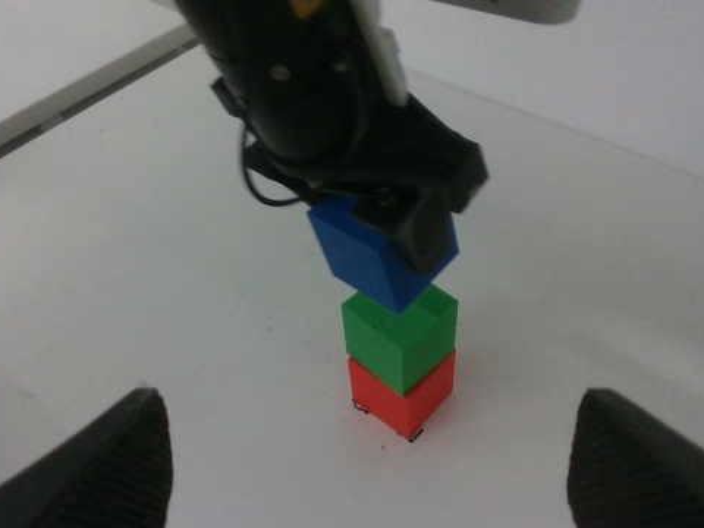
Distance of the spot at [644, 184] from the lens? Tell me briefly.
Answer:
Roughly 60.0 centimetres.
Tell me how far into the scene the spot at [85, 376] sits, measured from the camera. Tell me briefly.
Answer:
The spot at [85, 376] sits about 50.2 centimetres away.
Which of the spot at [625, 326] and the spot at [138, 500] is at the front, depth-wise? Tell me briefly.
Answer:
The spot at [138, 500] is closer.
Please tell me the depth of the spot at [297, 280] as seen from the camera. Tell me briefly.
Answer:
Maybe 54.9 centimetres.
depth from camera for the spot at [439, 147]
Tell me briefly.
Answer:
Around 24.8 centimetres.
